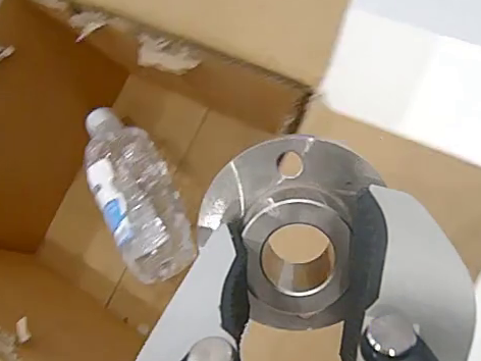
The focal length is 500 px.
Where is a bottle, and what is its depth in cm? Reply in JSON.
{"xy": [129, 181], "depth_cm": 44.1}
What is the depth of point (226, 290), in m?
0.10
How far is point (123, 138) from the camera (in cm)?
46.3
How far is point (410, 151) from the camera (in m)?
0.24
